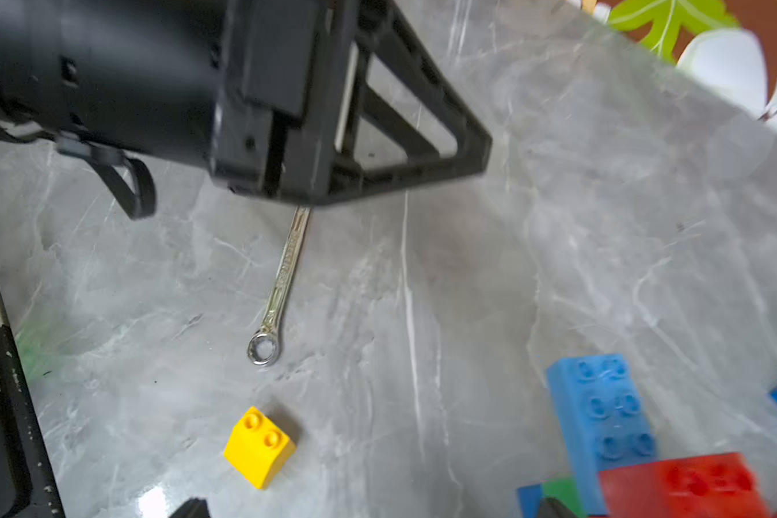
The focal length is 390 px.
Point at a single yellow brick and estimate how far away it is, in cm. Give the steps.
Location: (259, 446)
Endpoints: (238, 471), (276, 425)
Size in pixels = √((276 - 238)² + (471 - 425)²) = 60 px
Real size ≈ 3.8 cm
Depth = focal length × real size / size in pixels = 390 × 3.8 / 60 = 24.7 cm
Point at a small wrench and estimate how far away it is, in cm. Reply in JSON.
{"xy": [279, 290], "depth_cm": 30.4}
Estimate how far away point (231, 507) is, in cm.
24.2
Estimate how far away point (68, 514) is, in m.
0.24
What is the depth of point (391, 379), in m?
0.28
